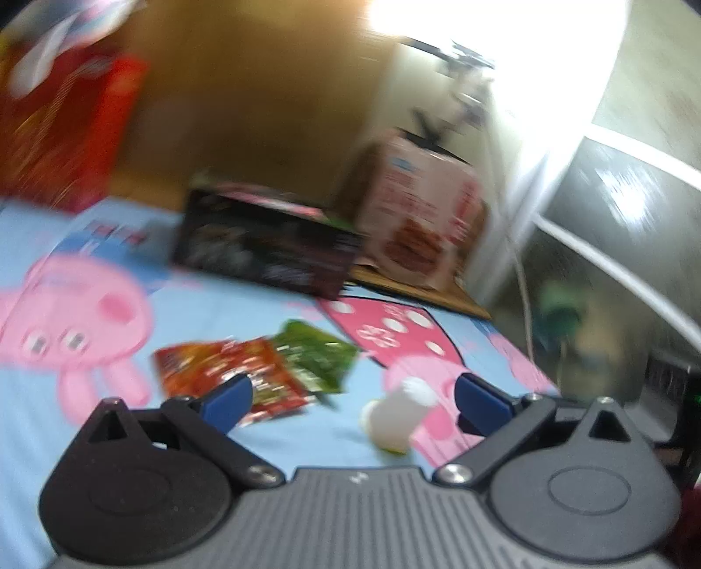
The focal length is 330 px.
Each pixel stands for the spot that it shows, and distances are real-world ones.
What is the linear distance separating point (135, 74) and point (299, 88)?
0.236 metres

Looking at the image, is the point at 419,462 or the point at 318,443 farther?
the point at 419,462

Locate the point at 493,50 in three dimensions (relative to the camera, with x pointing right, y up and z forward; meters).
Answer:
(0.267, 0.497, 0.465)

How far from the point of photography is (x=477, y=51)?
377mm

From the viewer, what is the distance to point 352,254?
0.359m

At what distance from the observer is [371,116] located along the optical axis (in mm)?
456

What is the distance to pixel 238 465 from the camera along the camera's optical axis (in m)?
0.062

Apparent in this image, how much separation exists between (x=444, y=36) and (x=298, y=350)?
0.591m

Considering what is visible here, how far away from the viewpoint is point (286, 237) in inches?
12.50

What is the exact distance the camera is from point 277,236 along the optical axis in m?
0.313

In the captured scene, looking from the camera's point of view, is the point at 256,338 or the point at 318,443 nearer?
the point at 318,443

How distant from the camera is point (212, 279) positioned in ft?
0.963

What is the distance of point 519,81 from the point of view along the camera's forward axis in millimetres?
537

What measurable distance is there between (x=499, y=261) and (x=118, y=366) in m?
0.766

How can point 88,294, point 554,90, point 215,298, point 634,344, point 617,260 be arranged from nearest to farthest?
point 88,294 → point 215,298 → point 634,344 → point 617,260 → point 554,90

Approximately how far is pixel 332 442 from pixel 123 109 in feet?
1.424

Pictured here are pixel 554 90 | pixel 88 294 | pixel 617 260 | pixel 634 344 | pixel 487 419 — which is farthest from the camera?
pixel 554 90

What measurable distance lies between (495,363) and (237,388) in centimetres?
39.9

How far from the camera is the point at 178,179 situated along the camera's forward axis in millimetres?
403

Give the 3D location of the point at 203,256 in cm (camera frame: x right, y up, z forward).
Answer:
(-15.1, 4.2, 28.9)

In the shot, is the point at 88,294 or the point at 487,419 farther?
the point at 88,294

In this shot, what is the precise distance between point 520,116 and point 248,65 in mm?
585

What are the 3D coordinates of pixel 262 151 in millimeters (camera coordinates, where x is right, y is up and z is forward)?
(-144, 222, 437)
